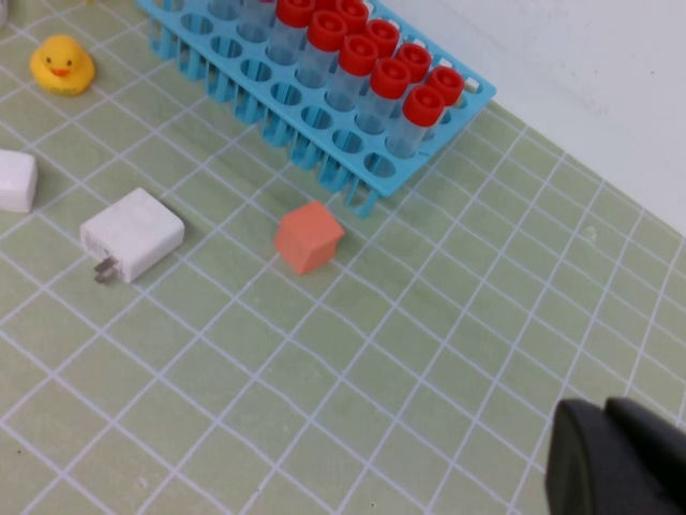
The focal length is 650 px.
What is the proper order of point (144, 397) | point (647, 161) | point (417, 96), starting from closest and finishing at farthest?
point (144, 397) → point (417, 96) → point (647, 161)

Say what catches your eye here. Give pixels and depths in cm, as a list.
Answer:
- rack (321,129): 48.9 cm

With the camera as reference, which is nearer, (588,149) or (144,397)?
(144,397)

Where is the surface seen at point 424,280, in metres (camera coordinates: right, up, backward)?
(0.071, -0.012, -0.511)

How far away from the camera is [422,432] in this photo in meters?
0.443

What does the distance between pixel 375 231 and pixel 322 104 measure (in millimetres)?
110

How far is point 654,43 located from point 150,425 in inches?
19.92

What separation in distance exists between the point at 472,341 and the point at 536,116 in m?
0.282

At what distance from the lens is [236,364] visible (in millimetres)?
425

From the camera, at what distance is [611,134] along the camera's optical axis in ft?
2.047

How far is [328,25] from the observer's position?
19.31 inches

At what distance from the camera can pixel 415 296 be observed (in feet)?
1.644

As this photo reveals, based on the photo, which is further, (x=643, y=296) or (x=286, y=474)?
(x=643, y=296)

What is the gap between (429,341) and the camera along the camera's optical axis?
483mm

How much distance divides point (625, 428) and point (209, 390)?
0.340 meters

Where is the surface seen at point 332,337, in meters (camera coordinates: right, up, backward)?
(-0.001, -0.051, -0.459)

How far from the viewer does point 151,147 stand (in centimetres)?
49.6

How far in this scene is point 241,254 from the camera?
1.546ft
